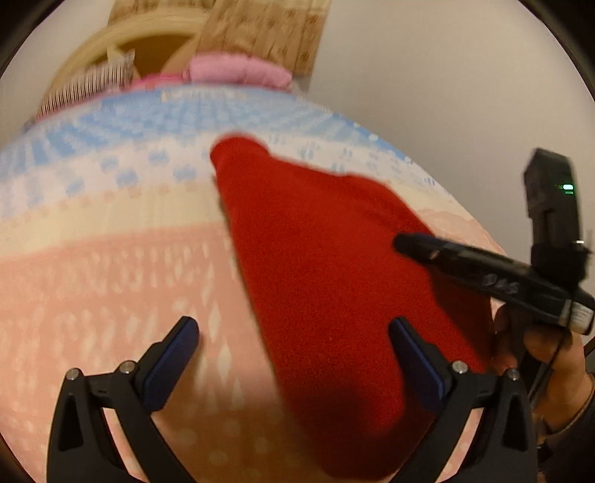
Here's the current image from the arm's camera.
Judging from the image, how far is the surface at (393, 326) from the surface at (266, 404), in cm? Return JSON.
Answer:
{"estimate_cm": 7.9}
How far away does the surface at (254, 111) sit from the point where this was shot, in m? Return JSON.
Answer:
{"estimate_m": 0.502}
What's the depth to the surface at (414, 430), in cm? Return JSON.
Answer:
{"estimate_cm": 7.3}
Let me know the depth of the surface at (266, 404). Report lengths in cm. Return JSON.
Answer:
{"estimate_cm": 10.4}
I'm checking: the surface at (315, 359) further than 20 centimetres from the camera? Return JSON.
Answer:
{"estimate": false}
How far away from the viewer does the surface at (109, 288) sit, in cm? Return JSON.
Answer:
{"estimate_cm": 12.3}
